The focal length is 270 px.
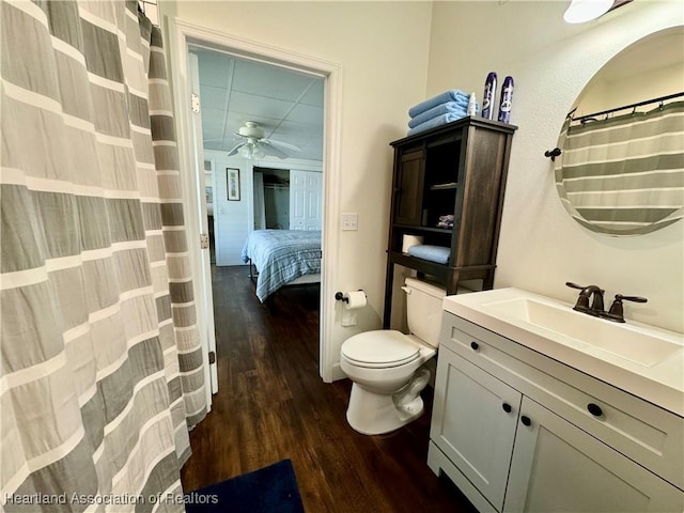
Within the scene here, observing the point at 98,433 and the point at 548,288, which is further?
the point at 548,288

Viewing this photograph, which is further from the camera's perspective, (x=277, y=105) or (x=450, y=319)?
(x=277, y=105)

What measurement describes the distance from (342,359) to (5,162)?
1.37 meters

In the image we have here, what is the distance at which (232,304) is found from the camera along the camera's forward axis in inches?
135

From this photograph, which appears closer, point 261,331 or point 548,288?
point 548,288

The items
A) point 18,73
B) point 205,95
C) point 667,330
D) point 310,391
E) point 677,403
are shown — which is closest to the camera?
point 18,73

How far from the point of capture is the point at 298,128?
3.72 metres

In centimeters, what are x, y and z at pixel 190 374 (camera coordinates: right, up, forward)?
(-71, -56, 127)

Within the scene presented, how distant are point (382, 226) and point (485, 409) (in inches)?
48.4

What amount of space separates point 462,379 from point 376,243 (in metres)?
1.04

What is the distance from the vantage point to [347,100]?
5.47ft

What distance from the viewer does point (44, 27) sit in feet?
1.57

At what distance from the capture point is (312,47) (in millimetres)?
1540

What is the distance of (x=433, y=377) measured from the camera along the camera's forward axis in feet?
6.13

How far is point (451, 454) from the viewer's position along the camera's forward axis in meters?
1.18

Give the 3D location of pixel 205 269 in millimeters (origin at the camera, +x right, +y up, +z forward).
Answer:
(-801, -78, 1573)

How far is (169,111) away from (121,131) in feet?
1.34

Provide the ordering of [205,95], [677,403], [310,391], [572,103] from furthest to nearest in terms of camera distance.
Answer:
[205,95]
[310,391]
[572,103]
[677,403]

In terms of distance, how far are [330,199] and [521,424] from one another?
140 cm

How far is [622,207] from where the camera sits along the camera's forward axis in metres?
1.02

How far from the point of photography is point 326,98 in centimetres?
165

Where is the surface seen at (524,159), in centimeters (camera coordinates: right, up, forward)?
(89, 47, 131)

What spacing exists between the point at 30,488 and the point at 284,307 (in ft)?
9.69
